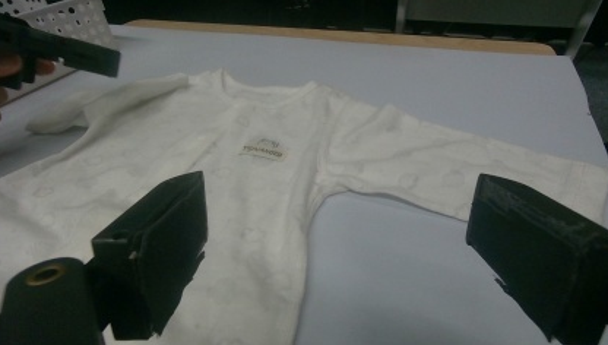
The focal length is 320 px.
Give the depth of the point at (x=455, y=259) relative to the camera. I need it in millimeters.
180 mm
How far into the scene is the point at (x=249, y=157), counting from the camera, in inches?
10.4 in
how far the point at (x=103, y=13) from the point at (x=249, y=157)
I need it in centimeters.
38.9 cm
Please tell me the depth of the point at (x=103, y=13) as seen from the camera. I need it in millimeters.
464 mm
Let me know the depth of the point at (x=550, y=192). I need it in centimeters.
20.5 cm
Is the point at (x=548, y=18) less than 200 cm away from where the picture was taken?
yes
